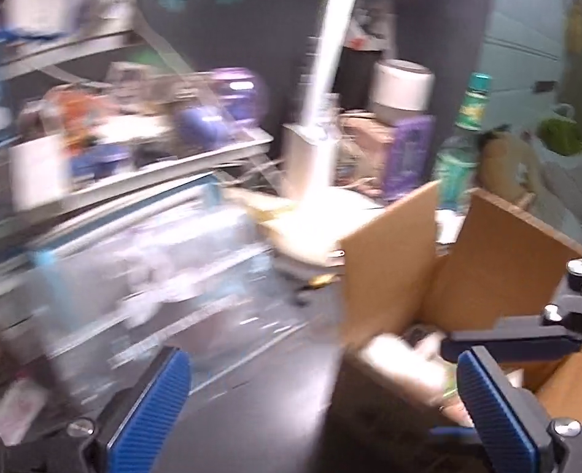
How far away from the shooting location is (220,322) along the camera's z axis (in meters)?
0.334

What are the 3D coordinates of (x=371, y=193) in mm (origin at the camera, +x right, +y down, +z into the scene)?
(130, -71, 599)

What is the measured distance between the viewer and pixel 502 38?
799 millimetres

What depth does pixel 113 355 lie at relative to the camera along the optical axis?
27.3cm

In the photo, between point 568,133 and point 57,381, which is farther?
point 568,133

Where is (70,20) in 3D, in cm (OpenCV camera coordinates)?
(-26.3, -25.1, 33.2)

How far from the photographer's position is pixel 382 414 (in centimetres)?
24.4

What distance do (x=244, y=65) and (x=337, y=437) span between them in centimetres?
48.6

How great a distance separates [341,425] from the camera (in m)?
0.301

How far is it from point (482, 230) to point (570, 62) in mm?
2569

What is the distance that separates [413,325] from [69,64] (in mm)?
485

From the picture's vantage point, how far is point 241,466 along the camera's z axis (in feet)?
0.873

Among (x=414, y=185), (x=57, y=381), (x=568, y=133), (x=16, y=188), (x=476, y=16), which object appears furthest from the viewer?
(x=568, y=133)

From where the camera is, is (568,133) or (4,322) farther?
(568,133)

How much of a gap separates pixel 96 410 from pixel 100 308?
0.276 ft

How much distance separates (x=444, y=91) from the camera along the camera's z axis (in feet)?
1.798

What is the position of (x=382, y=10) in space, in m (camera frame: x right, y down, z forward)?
(0.145, -0.383, 0.540)

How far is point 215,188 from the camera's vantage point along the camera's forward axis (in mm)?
367

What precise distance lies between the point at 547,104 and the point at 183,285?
1.791 meters

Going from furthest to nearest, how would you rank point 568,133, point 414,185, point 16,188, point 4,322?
point 568,133, point 414,185, point 4,322, point 16,188

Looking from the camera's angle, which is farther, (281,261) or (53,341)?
(281,261)

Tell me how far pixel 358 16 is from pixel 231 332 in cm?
50.7

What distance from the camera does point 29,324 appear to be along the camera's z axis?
292 millimetres
